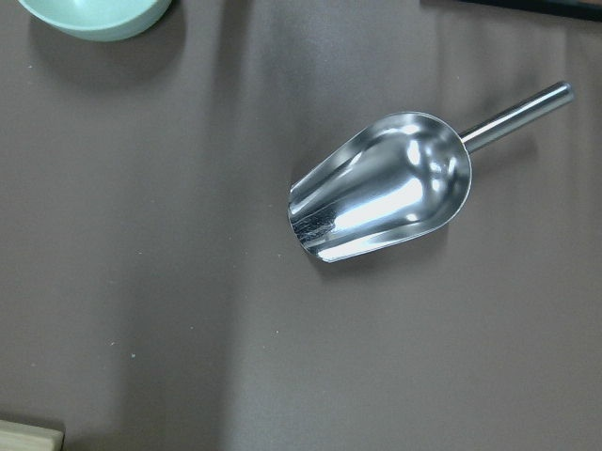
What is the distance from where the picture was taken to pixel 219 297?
0.360 meters

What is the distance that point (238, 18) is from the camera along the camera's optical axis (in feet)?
1.265

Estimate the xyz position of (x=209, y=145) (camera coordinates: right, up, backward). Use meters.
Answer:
(-0.080, 0.068, -0.372)

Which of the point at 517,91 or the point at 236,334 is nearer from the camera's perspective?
the point at 236,334

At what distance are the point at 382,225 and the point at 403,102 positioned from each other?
11.6cm

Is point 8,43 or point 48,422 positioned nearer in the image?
point 48,422

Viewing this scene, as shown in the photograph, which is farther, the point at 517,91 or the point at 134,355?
the point at 517,91

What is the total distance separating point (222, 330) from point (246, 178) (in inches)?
5.06

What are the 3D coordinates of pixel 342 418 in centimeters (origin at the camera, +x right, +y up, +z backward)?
(3.3, -15.8, -35.3)

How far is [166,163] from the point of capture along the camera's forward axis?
0.369 m

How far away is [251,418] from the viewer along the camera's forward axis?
351mm

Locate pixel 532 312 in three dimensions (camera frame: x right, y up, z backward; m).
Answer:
(0.196, -0.075, -0.368)

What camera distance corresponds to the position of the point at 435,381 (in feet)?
1.179

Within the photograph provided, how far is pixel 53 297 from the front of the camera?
354 mm

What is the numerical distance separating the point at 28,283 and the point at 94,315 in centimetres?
6.0

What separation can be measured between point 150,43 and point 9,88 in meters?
0.125

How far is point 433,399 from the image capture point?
1.174 ft

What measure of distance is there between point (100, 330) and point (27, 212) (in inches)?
4.54

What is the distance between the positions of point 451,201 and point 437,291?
3.16 inches

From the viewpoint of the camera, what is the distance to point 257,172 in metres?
0.372

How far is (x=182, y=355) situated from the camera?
353 mm
